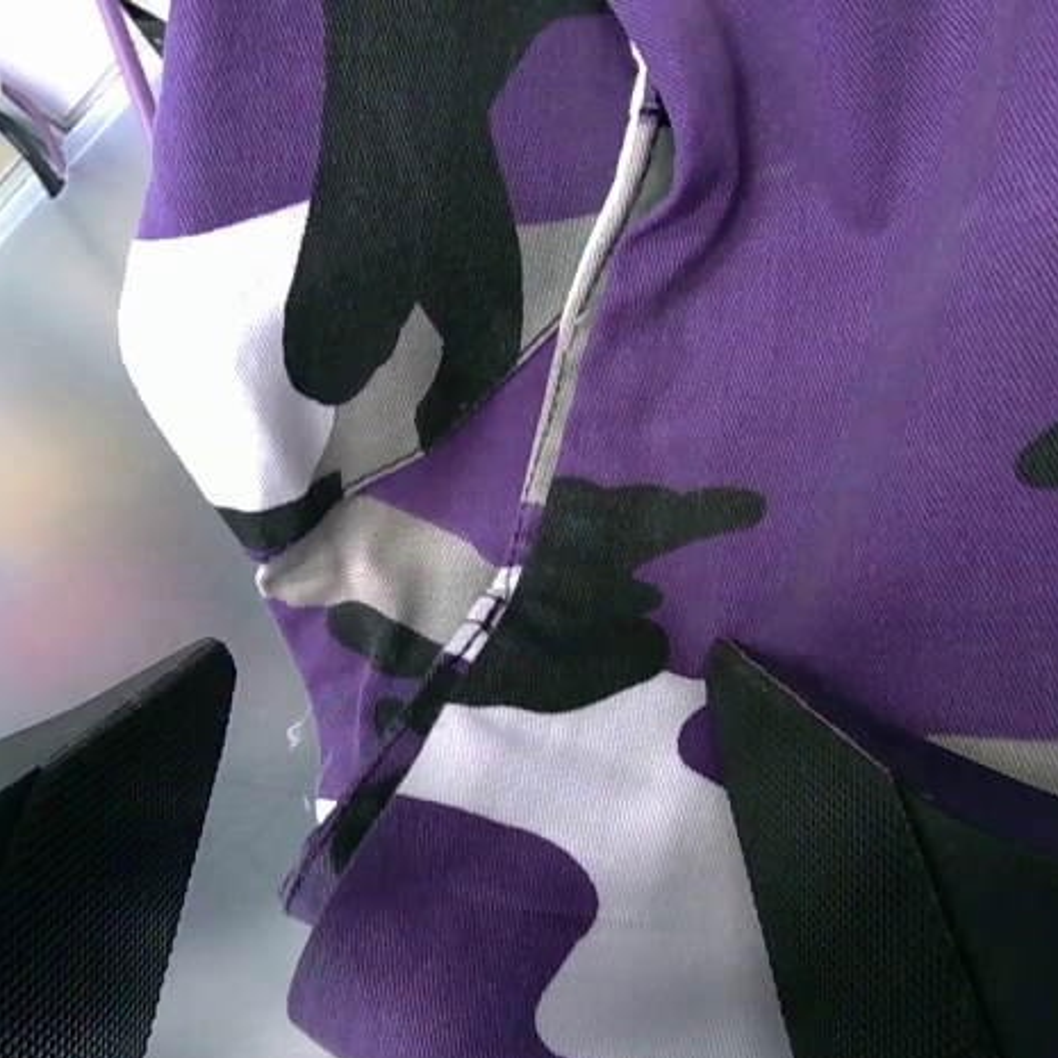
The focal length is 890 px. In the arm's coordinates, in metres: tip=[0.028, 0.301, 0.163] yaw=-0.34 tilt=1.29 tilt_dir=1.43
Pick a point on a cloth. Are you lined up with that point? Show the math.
Cloth: at (588, 342)
Spot straight below the gripper: (494, 659)
Error right in the image ≈ 0.020 m
Error up in the image ≈ 0.057 m
Image right, in the arm's axes = (cos(yaw), sin(yaw)) = (cos(-0.34), sin(-0.34)) = (0.943, -0.333)
Image up, in the arm's axes = (-sin(yaw), cos(yaw)) = (0.333, 0.943)
Move = error right · image right + error up · image up = 0.020 · (0.943, -0.333) + 0.057 · (0.333, 0.943) = (0.038, 0.047) m
Target = tip + move = (0.028, 0.301) + (0.038, 0.047) = (0.066, 0.348) m
Length of the move = √(0.038² + 0.047²) = 0.060 m
Lined up (within 0.02 m)? 0.060 ≥ 0.02, so no
